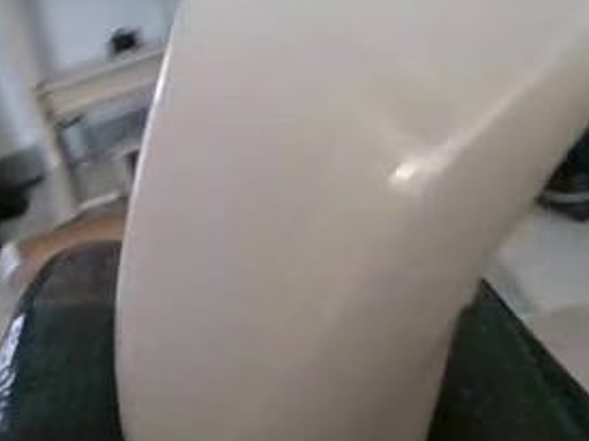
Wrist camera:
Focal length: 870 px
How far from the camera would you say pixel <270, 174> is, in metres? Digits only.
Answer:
0.085
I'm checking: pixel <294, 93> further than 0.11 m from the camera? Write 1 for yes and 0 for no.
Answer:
0
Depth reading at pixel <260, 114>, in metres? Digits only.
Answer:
0.085
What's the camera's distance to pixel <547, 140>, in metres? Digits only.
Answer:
0.082
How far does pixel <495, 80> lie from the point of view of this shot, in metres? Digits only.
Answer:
0.078
